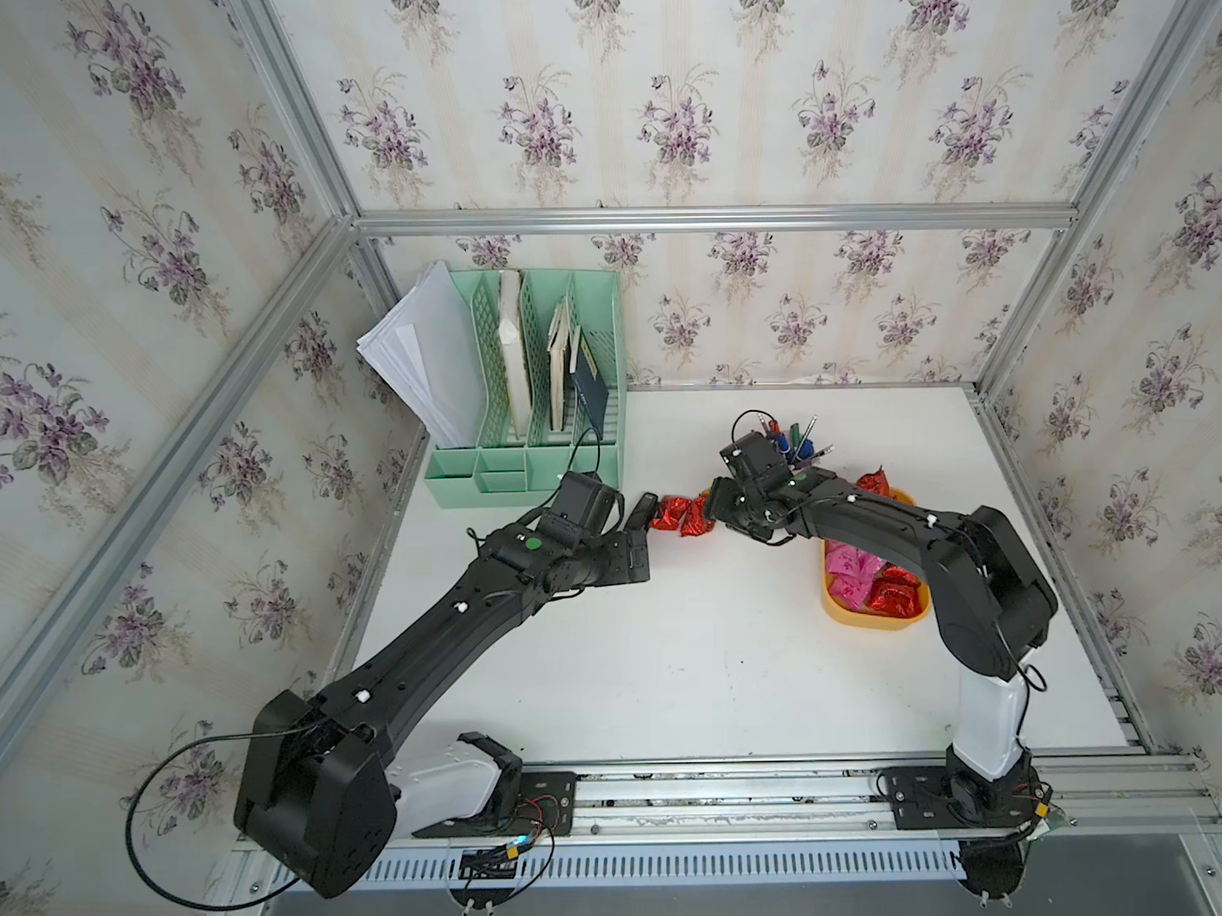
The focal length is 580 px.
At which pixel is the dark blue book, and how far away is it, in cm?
(588, 378), 112.7 cm
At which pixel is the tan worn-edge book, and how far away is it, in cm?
(557, 346), 100.4 cm
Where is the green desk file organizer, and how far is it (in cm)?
(549, 352), 99.9 cm
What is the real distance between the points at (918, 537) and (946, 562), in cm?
4.7
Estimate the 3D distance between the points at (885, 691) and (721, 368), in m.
0.695
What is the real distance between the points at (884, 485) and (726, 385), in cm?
44.0
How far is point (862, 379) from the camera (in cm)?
127.5
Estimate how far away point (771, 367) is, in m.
1.247
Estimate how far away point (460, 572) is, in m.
0.537
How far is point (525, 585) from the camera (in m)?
0.536
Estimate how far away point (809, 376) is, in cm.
127.2
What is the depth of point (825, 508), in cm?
64.6
